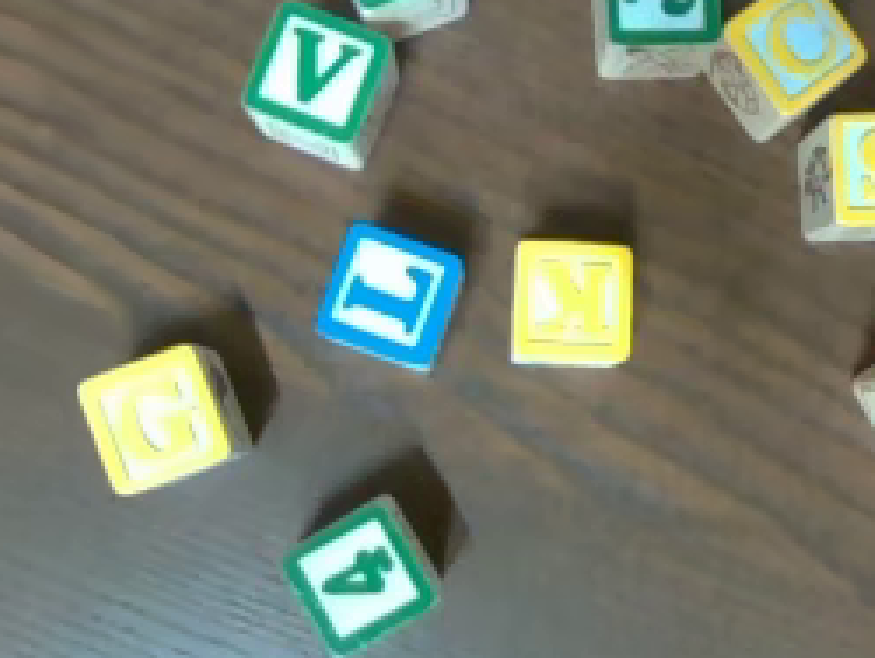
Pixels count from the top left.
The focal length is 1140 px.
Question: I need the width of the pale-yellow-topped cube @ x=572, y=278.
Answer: It measures about 3.0 centimeters.

